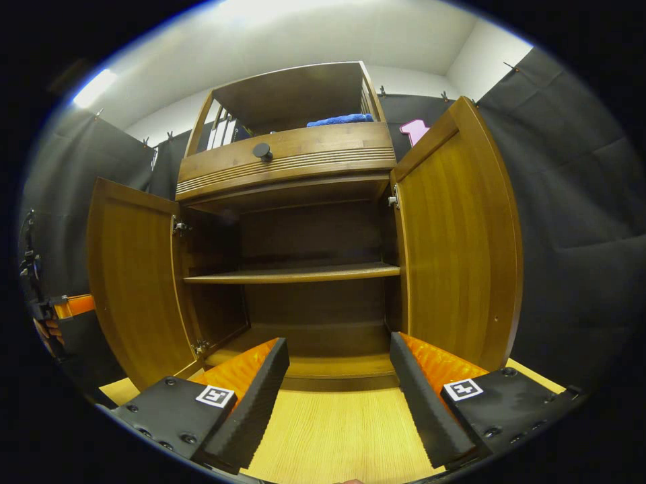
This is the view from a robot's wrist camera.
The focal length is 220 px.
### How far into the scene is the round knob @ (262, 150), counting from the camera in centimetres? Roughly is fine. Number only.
44

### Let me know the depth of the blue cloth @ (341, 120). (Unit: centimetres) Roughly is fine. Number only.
49

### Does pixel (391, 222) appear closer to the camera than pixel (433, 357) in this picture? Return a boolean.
False

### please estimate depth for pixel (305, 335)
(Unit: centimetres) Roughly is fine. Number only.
75

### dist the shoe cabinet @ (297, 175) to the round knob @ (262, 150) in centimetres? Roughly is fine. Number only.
11

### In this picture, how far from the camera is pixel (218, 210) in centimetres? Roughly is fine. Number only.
62

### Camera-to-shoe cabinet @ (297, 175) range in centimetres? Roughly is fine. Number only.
46

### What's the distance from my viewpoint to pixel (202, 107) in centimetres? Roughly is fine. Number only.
58

